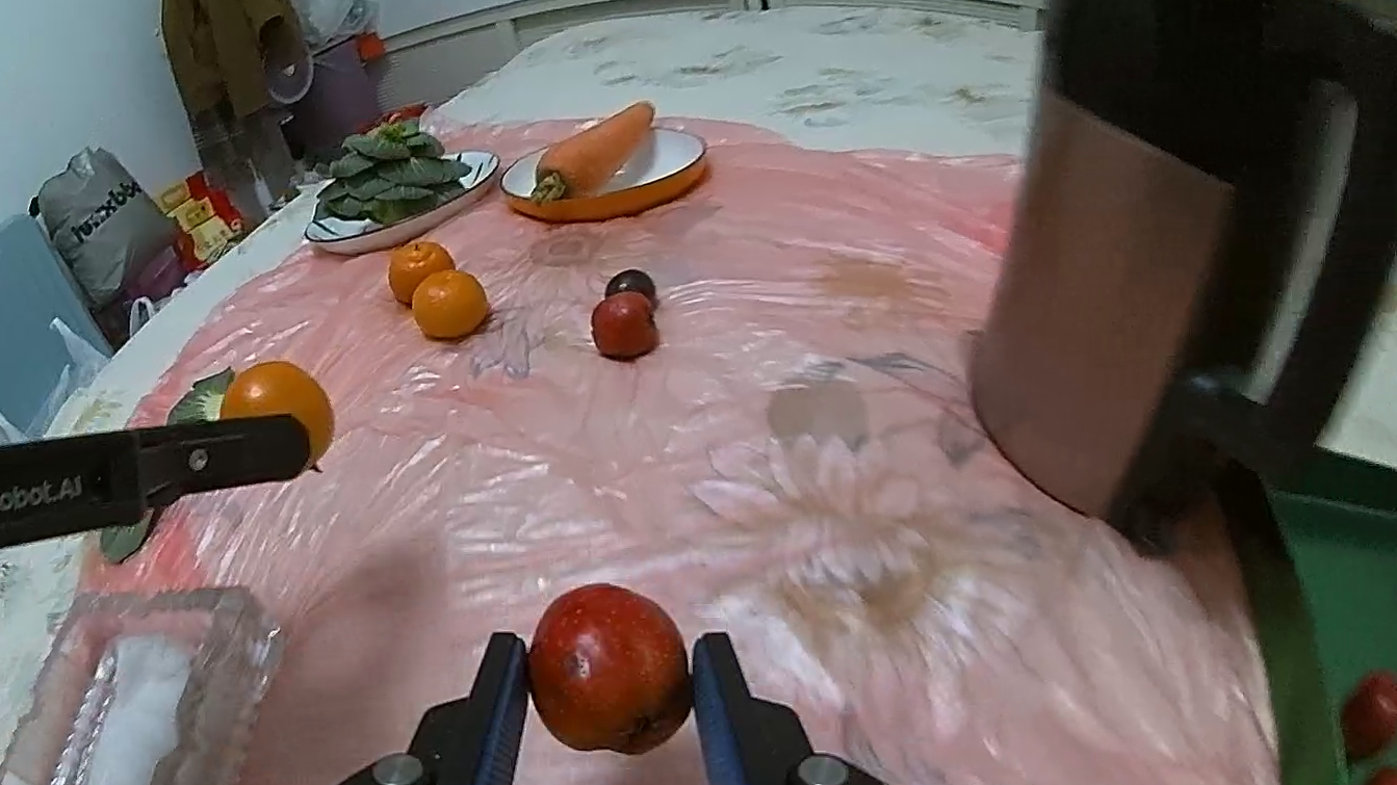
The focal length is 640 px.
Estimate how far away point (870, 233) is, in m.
0.357
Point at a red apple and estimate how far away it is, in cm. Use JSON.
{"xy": [623, 322], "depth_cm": 30.7}
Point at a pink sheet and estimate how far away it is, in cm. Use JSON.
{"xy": [796, 477], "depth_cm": 24.0}
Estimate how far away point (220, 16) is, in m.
1.133
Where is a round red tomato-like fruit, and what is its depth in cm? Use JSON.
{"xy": [605, 656], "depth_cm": 10.7}
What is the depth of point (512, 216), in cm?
47.4
